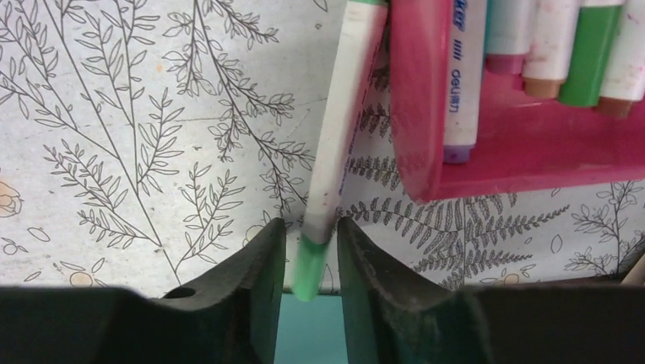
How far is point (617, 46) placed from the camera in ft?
0.375

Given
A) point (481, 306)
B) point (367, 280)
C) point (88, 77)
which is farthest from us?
point (88, 77)

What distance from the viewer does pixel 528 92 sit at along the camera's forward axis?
0.397 feet

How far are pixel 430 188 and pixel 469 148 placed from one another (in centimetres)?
2.4

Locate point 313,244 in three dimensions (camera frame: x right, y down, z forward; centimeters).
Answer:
(-0.4, 2.5, 14.5)

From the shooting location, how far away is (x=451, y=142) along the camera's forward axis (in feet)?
0.366

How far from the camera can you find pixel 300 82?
12.6 cm

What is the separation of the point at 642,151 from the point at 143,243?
0.579 feet

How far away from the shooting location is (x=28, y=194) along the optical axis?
13.1 centimetres

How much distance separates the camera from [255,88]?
0.125 m

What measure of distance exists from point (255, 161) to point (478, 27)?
8.4 cm

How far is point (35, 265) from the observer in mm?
144

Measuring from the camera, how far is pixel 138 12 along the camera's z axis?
0.363ft

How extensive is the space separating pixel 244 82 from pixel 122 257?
0.089 m

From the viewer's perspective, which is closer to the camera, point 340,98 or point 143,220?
point 340,98

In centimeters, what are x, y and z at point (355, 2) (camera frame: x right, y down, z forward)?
(1.0, -5.3, 10.7)

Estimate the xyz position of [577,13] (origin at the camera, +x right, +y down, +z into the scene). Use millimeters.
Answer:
(76, -50, 109)

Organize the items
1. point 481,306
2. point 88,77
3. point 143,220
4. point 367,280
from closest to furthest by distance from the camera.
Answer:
point 481,306 → point 367,280 → point 88,77 → point 143,220

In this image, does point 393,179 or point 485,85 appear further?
point 393,179

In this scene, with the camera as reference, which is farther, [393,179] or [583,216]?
[583,216]

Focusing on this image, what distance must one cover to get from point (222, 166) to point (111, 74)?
0.047 metres

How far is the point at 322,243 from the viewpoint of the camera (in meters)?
0.145

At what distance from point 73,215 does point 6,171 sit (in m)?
0.026
